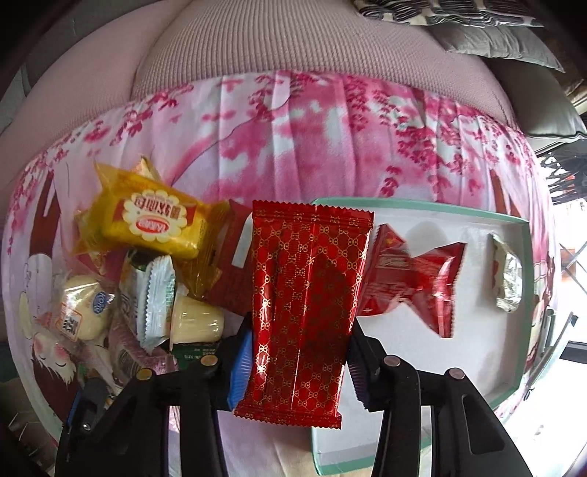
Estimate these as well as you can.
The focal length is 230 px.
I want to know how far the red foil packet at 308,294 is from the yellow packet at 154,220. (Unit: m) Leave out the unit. 0.099
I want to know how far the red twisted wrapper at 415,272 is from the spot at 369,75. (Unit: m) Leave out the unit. 0.249
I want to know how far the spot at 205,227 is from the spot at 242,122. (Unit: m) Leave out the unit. 0.110
